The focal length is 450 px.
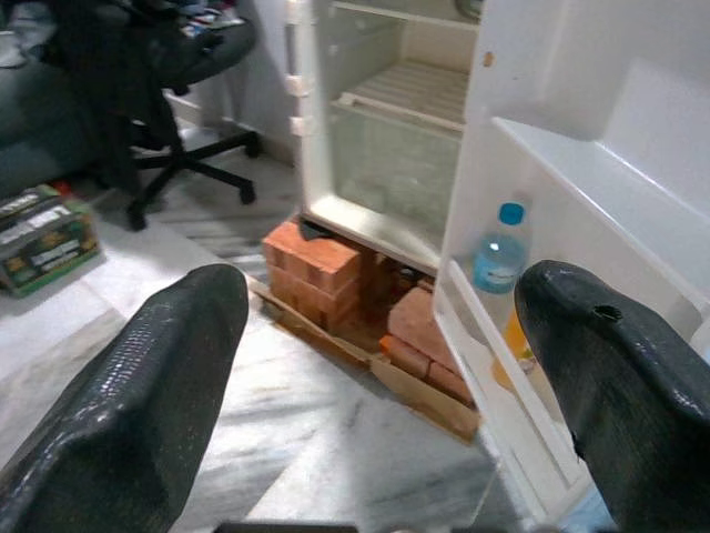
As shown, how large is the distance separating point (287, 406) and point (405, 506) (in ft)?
0.94

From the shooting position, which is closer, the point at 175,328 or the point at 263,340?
the point at 175,328

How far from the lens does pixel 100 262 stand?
1186 millimetres

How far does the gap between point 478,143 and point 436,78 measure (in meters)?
0.41

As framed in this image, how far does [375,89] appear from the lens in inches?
33.94

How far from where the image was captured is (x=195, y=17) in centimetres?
112.1

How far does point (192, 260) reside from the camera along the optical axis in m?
1.20

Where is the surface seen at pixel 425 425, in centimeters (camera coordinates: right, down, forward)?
(12.7, 30.8, 86.3)

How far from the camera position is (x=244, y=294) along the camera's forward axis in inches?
4.04

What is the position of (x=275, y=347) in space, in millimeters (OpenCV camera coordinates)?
(-184, 180, 993)

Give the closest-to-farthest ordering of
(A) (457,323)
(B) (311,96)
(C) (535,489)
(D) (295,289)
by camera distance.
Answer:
(C) (535,489) → (A) (457,323) → (B) (311,96) → (D) (295,289)

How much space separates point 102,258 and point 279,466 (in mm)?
771

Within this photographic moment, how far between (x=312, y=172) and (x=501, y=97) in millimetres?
483

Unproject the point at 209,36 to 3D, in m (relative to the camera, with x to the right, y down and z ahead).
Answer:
(-0.368, -0.562, 1.101)

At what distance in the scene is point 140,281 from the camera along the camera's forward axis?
1.14m

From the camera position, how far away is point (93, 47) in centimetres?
94.4

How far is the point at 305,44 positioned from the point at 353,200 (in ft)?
1.08

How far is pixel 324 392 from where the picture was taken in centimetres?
91.2

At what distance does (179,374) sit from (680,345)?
0.242ft

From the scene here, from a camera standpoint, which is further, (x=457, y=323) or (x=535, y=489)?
(x=457, y=323)

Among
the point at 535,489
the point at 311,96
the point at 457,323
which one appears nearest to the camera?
the point at 535,489

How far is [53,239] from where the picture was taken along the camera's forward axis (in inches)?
43.00

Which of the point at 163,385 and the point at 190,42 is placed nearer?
the point at 163,385
